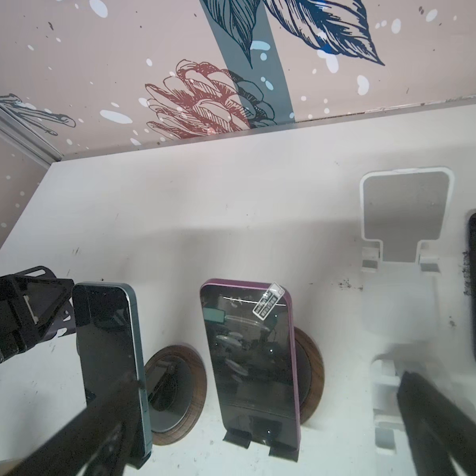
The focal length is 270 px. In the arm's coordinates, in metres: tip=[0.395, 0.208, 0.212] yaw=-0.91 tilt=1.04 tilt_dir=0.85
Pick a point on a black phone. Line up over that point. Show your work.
Black phone: pixel (104, 304)
Going straight down, the gripper lands at: (331, 397)
Error right in the image: about -0.168 m
Error up in the image: about 0.065 m
Image right, in the arm's axes = (cos(yaw), sin(yaw)) = (cos(-0.91), sin(-0.91)) = (0.614, -0.790)
Image up, in the arm's axes = (-sin(yaw), cos(yaw)) = (0.790, 0.614)
Move = error right * image right + error up * image up = -0.168 * (0.614, -0.790) + 0.065 * (0.790, 0.614) = (-0.052, 0.173) m
New position = tip + move = (0.395, 0.208) + (-0.052, 0.173) = (0.343, 0.381) m
Length of the move = sqrt((-0.052)^2 + 0.173^2) = 0.181 m
Already lined up (within 0.02 m)? 0.181 >= 0.02, so no
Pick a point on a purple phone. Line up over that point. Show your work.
Purple phone: pixel (245, 309)
Going straight down, the gripper lands at: (331, 397)
Error right in the image: about -0.040 m
Error up in the image: about 0.049 m
Image right, in the arm's axes = (cos(yaw), sin(yaw)) = (cos(-0.91), sin(-0.91)) = (0.614, -0.790)
Image up, in the arm's axes = (-sin(yaw), cos(yaw)) = (0.790, 0.614)
Move = error right * image right + error up * image up = -0.040 * (0.614, -0.790) + 0.049 * (0.790, 0.614) = (0.014, 0.062) m
New position = tip + move = (0.395, 0.208) + (0.014, 0.062) = (0.409, 0.270) m
Length of the move = sqrt(0.014^2 + 0.062^2) = 0.064 m
Already lined up (within 0.02 m)? 0.064 >= 0.02, so no
